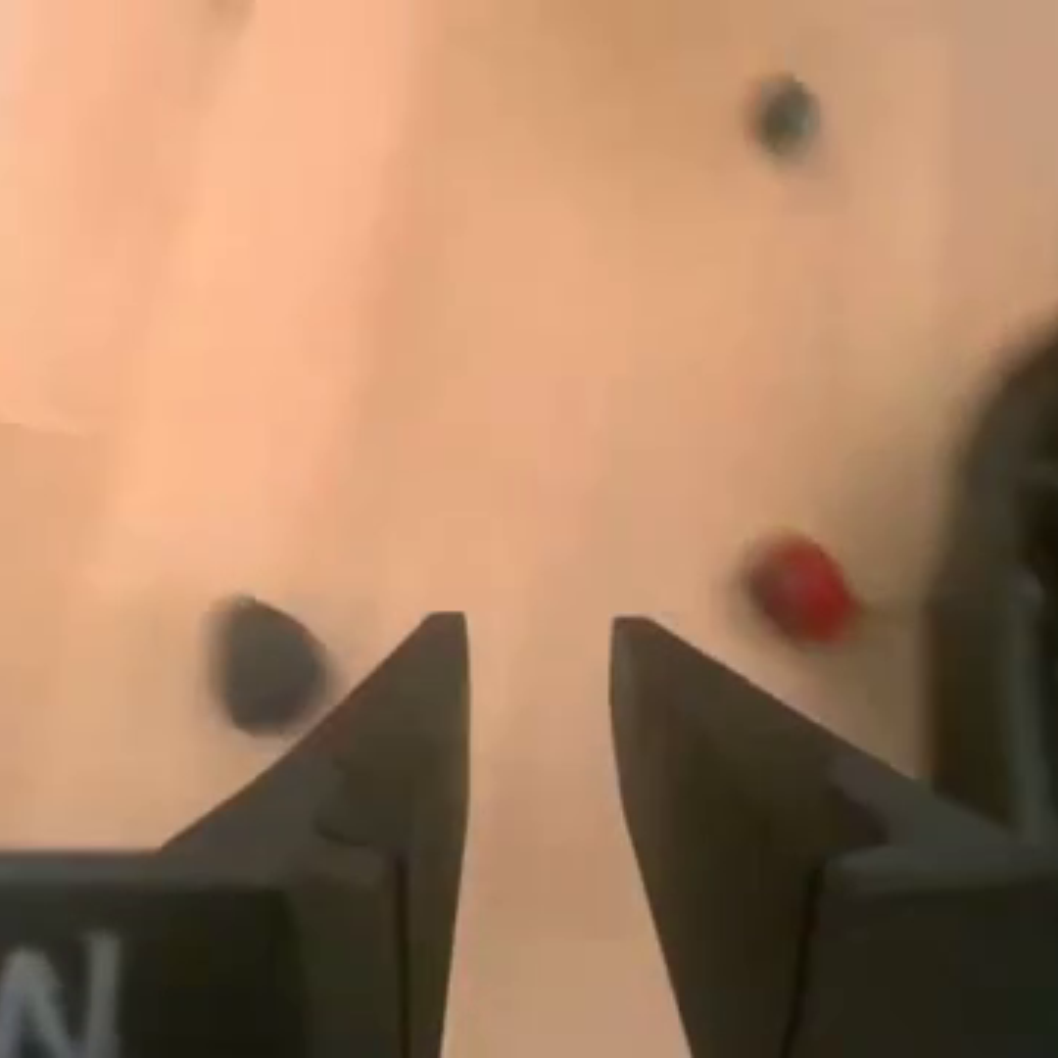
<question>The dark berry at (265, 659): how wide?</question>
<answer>Approx. 2.5 cm</answer>
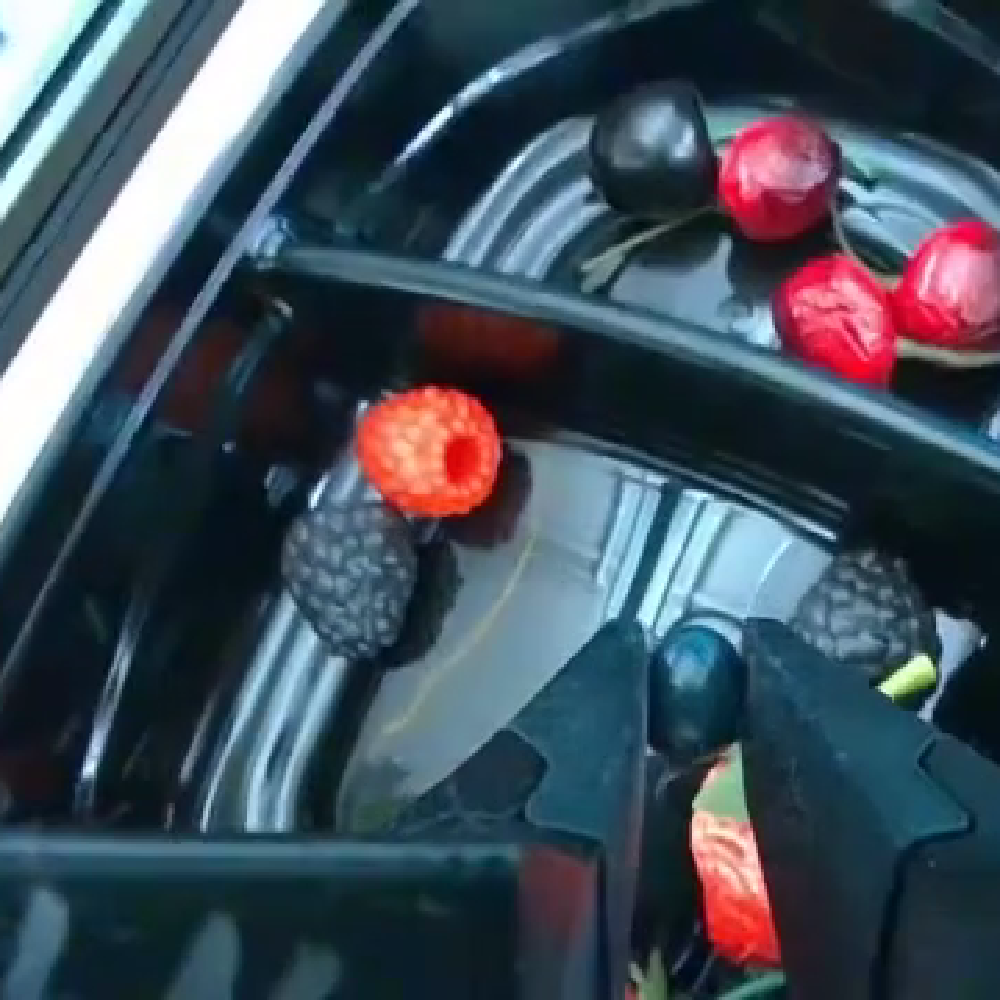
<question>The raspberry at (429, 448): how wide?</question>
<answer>Approx. 2.5 cm</answer>
